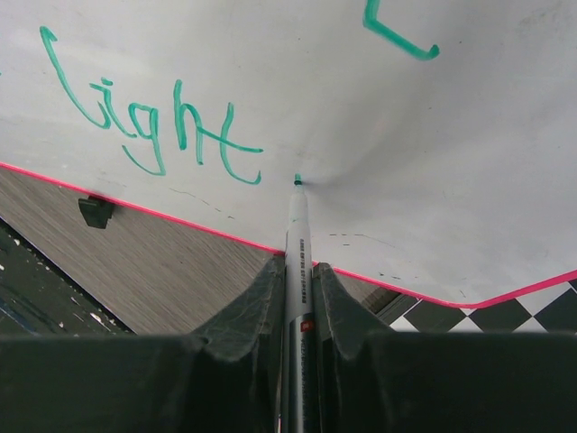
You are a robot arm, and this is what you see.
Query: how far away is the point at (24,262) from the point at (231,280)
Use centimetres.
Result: 17.4 centimetres
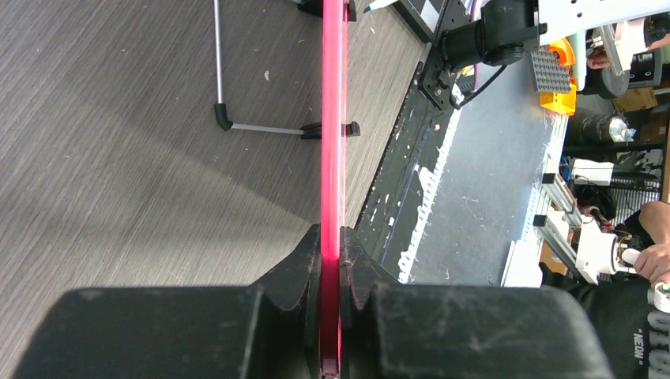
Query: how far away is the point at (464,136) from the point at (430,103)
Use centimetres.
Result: 11.0 centimetres
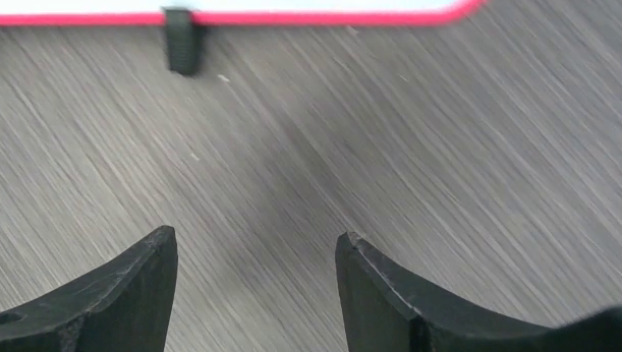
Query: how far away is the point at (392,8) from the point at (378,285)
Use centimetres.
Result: 15.6 centimetres
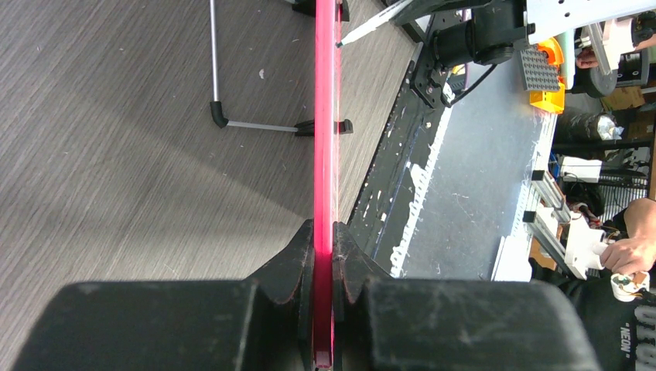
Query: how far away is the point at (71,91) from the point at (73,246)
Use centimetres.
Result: 12.1 centimetres
